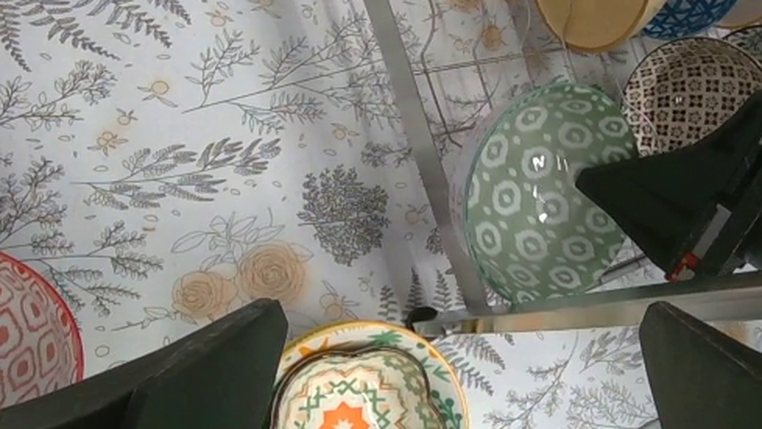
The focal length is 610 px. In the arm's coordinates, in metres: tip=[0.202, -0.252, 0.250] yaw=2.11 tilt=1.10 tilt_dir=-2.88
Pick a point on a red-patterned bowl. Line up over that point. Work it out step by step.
Red-patterned bowl: at (25, 331)
Spot straight below the gripper: (277, 308)
Error right in the picture ≈ -0.121 m
Error up in the picture ≈ -0.011 m
Picture right, in the arm's axes = (cos(yaw), sin(yaw)) = (cos(2.11), sin(2.11)) = (-0.513, 0.858)
Picture up, in the arm's axes = (-sin(yaw), cos(yaw)) = (-0.858, -0.513)
Move = error right × picture right + error up × picture up = -0.121 × (-0.513, 0.858) + (-0.011) × (-0.858, -0.513) = (0.072, -0.098) m
New position = tip + move = (0.202, -0.252) + (0.072, -0.098) = (0.274, -0.350) m
Distance to move = √(0.072² + (-0.098)²) = 0.122 m
Lined up already (within 0.02 m)? 0.122 ≥ 0.02, so no
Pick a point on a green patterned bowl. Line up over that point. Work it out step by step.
Green patterned bowl: at (541, 244)
Spot straight below the gripper: (277, 308)
Error right in the picture ≈ 0.133 m
Error up in the picture ≈ 0.037 m
Picture right, in the arm's axes = (cos(yaw), sin(yaw)) = (cos(2.11), sin(2.11)) = (-0.513, 0.858)
Picture up, in the arm's axes = (-sin(yaw), cos(yaw)) = (-0.858, -0.513)
Move = error right × picture right + error up × picture up = 0.133 × (-0.513, 0.858) + 0.037 × (-0.858, -0.513) = (-0.100, 0.095) m
New position = tip + move = (0.202, -0.252) + (-0.100, 0.095) = (0.102, -0.157) m
Distance to move = √((-0.100)² + 0.095²) = 0.138 m
Lined up already (within 0.02 m)? 0.138 ≥ 0.02, so no
